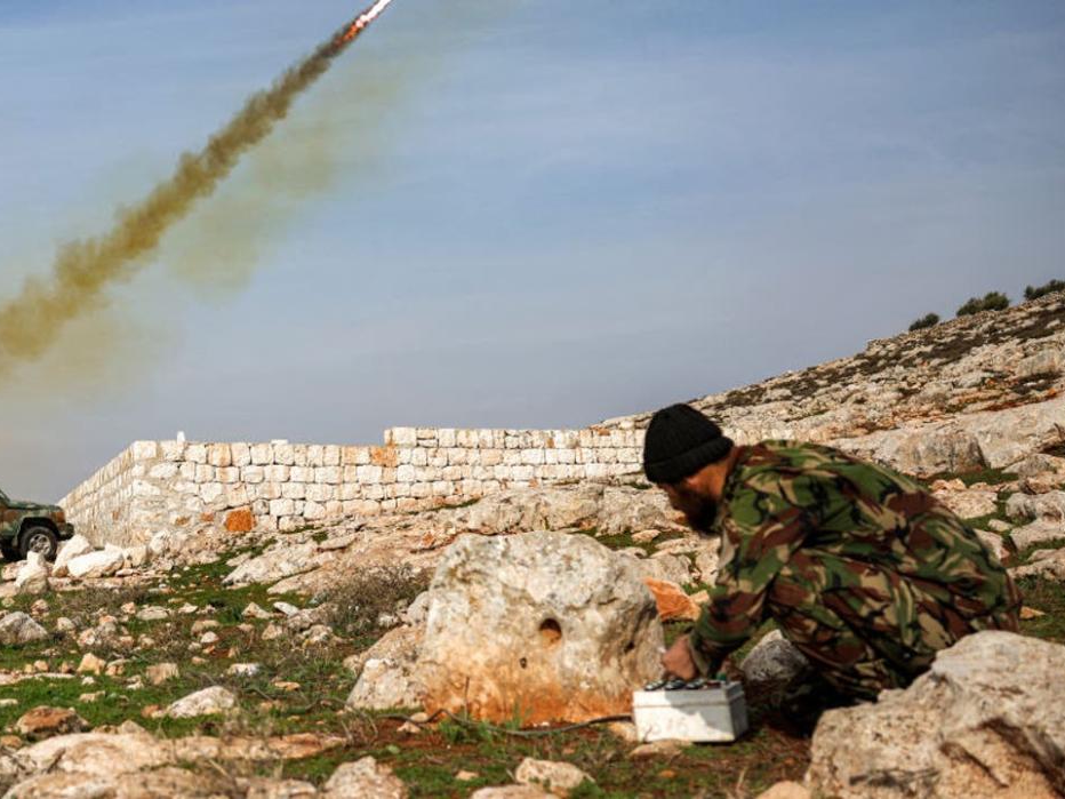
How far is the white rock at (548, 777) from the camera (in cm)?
479.3
